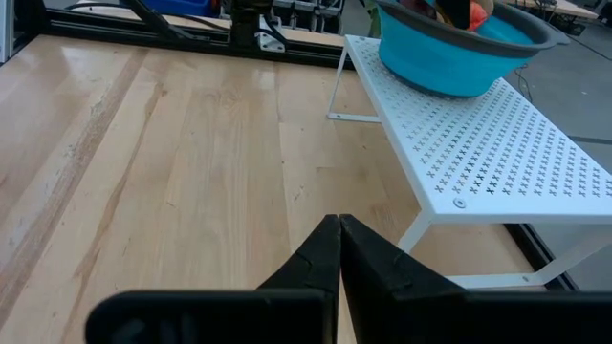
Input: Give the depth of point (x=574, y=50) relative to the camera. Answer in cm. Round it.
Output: approximately 432 cm
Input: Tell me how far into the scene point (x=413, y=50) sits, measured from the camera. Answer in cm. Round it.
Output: approximately 32 cm
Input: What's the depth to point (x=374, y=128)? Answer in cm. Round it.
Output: approximately 53 cm
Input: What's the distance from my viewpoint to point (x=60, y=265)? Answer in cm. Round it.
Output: approximately 28 cm
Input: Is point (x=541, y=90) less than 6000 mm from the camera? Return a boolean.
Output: true
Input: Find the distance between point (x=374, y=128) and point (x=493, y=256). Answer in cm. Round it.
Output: approximately 26 cm
